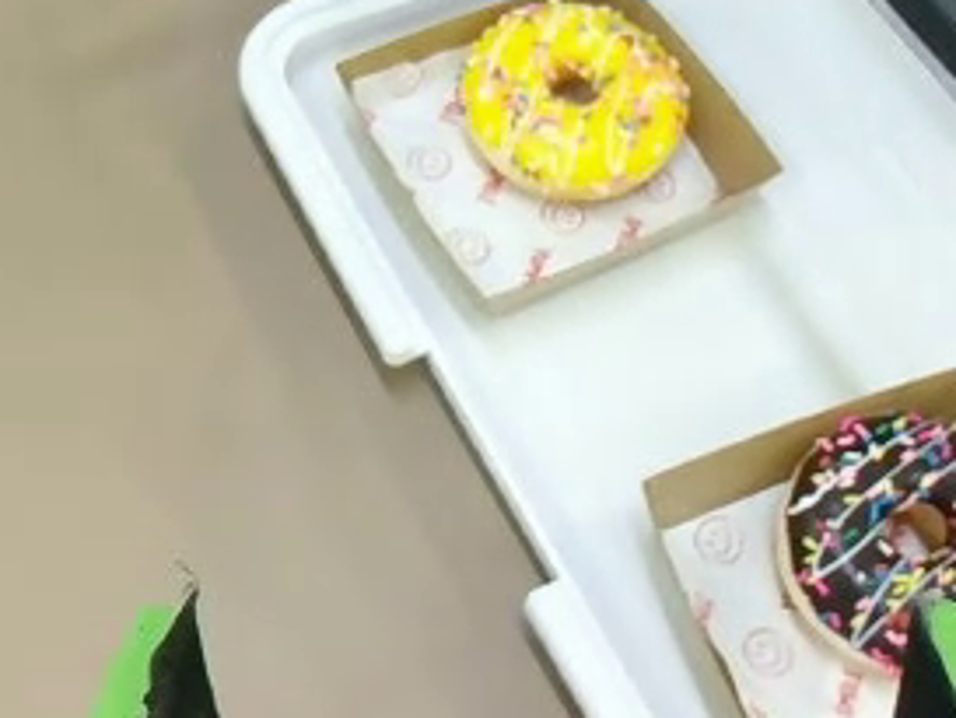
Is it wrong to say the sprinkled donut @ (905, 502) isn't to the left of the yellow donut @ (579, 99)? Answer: No.
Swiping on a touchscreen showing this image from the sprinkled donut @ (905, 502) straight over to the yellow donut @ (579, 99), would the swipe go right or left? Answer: Left.
